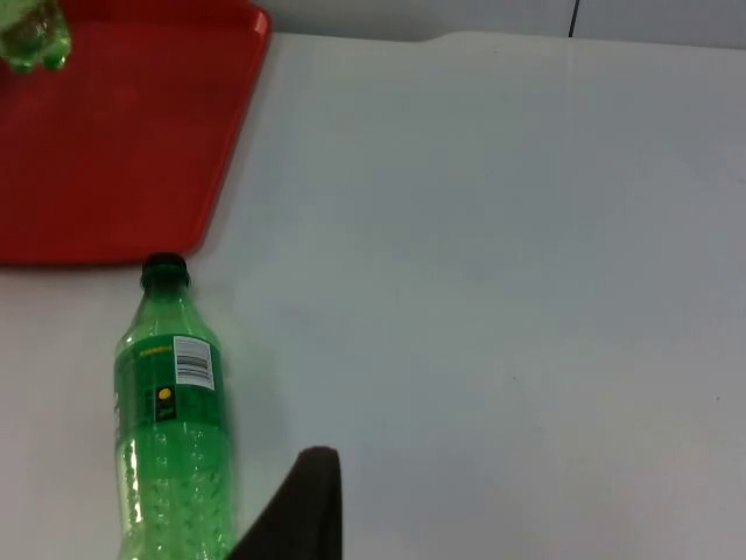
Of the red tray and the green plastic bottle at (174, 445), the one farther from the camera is the red tray.
